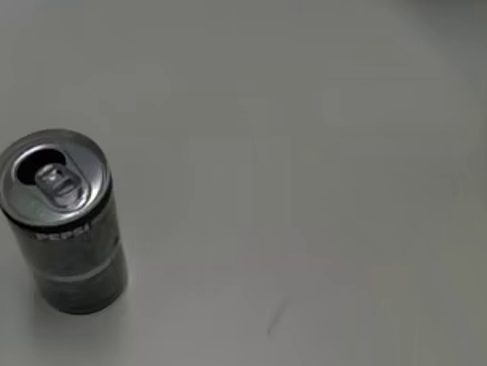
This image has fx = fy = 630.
The can at (59, 203) — how wide is it in reality? Answer in a sentence.
I'd put it at 1.9 inches.
What's the z-distance of the can at (59, 203) from the camera? Tell me briefly.
Approximately 10.8 inches.
